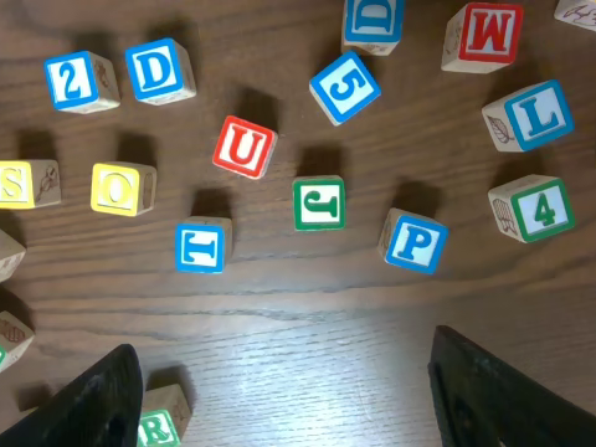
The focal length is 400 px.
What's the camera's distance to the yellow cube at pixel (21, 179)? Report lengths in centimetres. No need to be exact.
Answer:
25 centimetres.
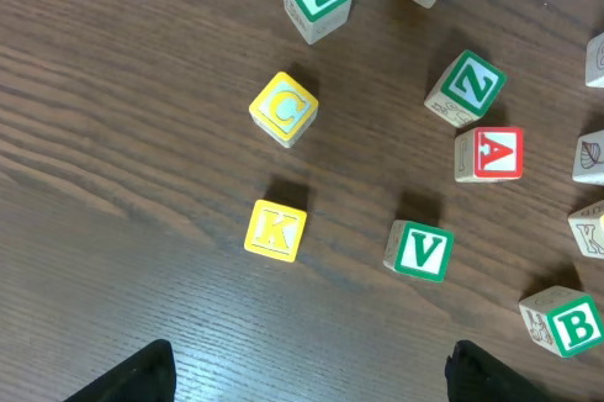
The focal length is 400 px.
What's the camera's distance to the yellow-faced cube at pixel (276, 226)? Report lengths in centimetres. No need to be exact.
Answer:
23 centimetres.
